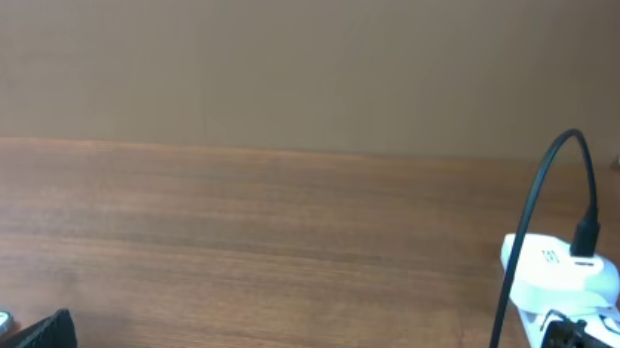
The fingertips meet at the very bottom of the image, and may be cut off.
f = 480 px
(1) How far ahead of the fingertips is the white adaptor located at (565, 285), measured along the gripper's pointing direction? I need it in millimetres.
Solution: 186
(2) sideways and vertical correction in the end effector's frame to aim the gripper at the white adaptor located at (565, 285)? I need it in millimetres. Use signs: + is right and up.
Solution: 170, -133
